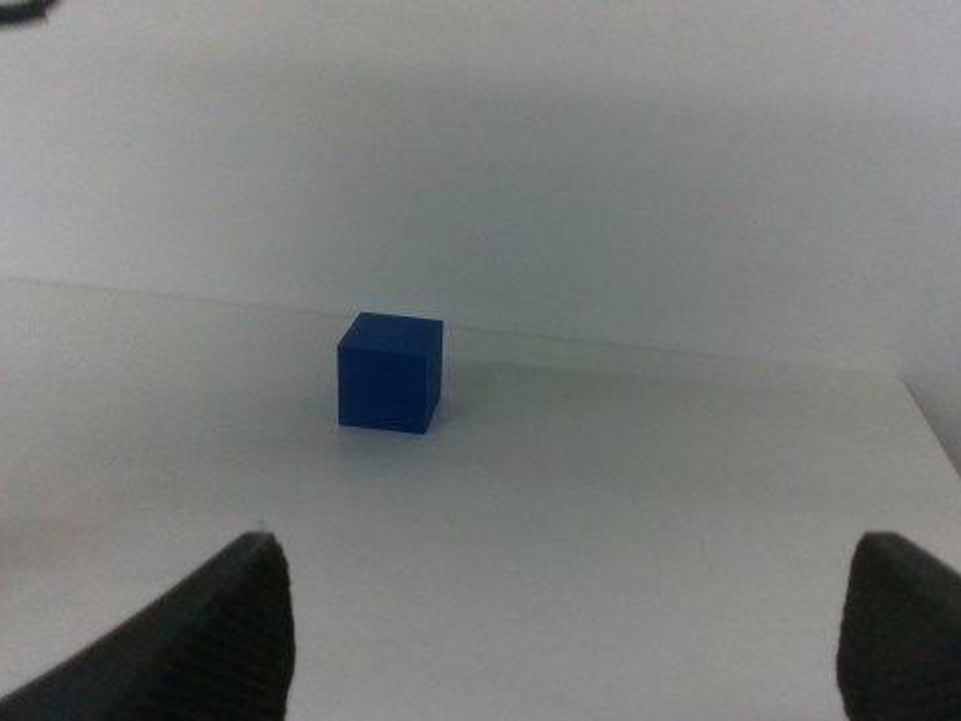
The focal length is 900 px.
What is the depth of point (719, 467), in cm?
51.1
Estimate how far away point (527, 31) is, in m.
0.578
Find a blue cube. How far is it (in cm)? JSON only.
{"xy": [389, 347], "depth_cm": 50.0}
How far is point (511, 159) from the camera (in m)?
0.613
